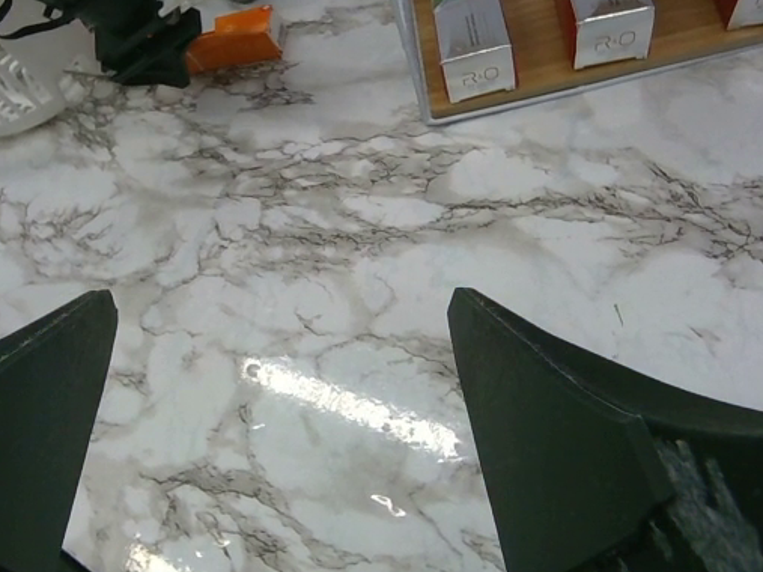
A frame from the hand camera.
does the silver-grey cardboard box @ column 468, row 14 fall within 16 cm of gripper tips
(Y/N) N
Is the wooden board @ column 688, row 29 to the gripper's left or to its right? right
what's the forward distance to the wooden board from the fingertips along the approach axis
Report lengths in cm. 27.4 cm
